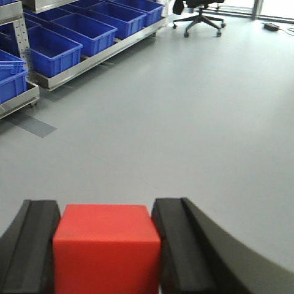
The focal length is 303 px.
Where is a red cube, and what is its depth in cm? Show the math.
Location: (106, 245)
Endpoints: (53, 248), (160, 248)
Size in the image = 160 - 53 = 107 px
Physical size ≈ 3.3 cm
Distance = focal length × physical size / size in the image = 303 × 3.3 / 107 = 9.3 cm
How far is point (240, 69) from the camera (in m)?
2.62
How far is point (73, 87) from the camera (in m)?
2.52
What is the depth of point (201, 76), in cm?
255.4
